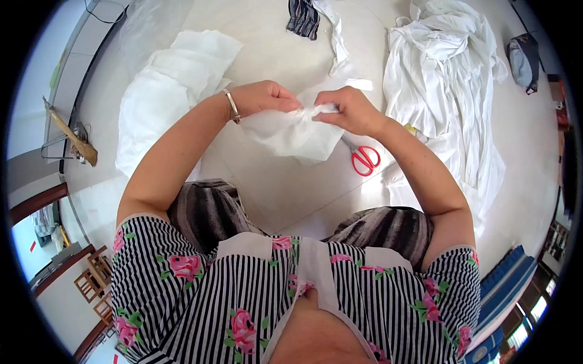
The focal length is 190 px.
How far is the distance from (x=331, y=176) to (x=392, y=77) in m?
0.416

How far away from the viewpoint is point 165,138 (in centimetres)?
24.3

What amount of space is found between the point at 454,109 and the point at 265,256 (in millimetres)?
817

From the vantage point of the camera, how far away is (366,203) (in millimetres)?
637

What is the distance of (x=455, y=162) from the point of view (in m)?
0.546

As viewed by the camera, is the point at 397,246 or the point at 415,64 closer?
the point at 397,246

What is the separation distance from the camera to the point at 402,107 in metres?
0.520

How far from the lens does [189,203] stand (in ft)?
0.906

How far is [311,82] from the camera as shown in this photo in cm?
56.2

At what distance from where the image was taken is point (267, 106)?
0.281 metres

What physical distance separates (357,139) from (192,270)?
1.916 feet

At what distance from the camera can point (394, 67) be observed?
49.8 cm

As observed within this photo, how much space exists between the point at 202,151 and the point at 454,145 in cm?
83.1

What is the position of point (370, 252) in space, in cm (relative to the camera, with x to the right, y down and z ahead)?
(11.0, 11.2, 22.7)

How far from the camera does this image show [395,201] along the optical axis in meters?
0.588

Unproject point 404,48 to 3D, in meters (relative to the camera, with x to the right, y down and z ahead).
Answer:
(0.401, -0.444, 0.467)

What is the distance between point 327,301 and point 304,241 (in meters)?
0.109

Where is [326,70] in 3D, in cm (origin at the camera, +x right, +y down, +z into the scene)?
(11.6, -34.1, 55.0)

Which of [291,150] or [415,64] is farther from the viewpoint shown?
[415,64]

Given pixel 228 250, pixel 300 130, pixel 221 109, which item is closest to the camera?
pixel 228 250

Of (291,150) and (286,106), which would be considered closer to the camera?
(286,106)

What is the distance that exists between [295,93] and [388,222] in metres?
0.479

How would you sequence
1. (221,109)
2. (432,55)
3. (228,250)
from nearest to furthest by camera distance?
(228,250), (221,109), (432,55)
